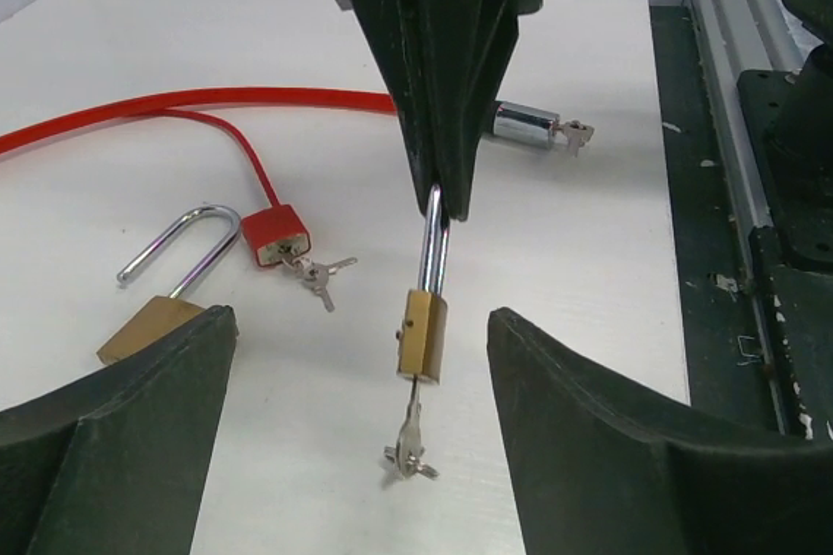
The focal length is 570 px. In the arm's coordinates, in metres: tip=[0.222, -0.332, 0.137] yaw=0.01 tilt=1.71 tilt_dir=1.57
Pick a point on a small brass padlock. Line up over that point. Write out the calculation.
Small brass padlock: pixel (424, 332)
Spot straight below the gripper: (386, 516)
Offset right in the image ~ 0.017 m
Offset up in the image ~ 0.011 m
Image right, in the arm's axes = (cos(yaw), sin(yaw)) = (cos(0.01), sin(0.01)) = (1.000, 0.010)
Image up, in the arm's axes = (-sin(yaw), cos(yaw)) = (-0.010, 1.000)
Move = offset right * image right + offset up * image up = 0.017 * (1.000, 0.010) + 0.011 * (-0.010, 1.000) = (0.017, 0.011) m
Goal = tip + move = (0.222, -0.332) + (0.017, 0.011) = (0.239, -0.321) m
Distance to move = sqrt(0.017**2 + 0.011**2) = 0.02025 m
Lined up to begin with (within 0.02 m)? 0.02025 >= 0.02, so no
